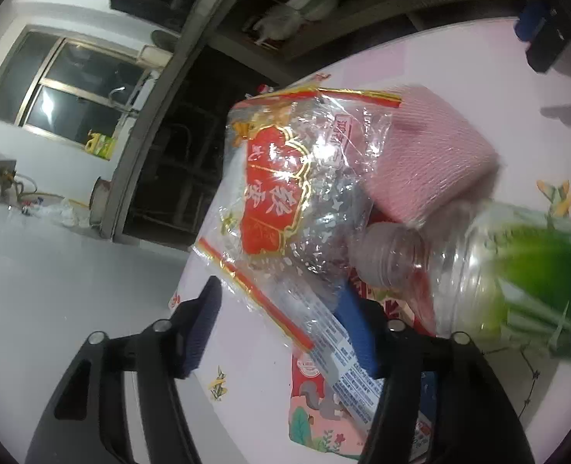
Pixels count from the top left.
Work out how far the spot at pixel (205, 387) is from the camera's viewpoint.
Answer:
34.1 centimetres
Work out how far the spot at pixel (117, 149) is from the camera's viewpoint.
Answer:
118.1 centimetres
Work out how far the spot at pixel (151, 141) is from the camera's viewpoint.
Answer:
88.7 centimetres
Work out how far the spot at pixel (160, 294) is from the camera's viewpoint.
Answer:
68.6 centimetres
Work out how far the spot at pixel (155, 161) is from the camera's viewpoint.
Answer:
99.4 centimetres
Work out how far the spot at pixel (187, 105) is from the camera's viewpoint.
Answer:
112.3 centimetres
